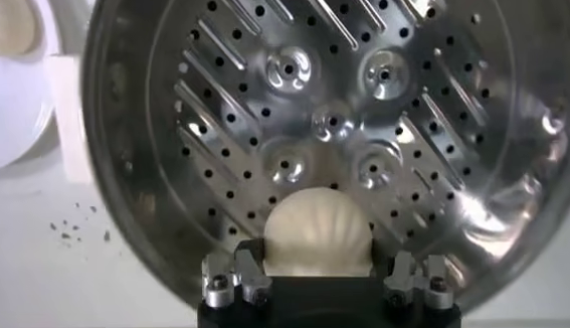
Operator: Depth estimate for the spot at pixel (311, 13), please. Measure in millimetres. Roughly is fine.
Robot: 240 millimetres
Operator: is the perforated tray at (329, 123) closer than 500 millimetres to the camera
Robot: yes
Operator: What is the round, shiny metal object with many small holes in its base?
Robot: A steamer basket
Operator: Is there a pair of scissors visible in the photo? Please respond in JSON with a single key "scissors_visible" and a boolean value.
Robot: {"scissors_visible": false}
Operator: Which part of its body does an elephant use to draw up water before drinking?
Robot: An elephant uses its trunk to draw up water before drinking.
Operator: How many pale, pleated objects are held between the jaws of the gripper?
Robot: One
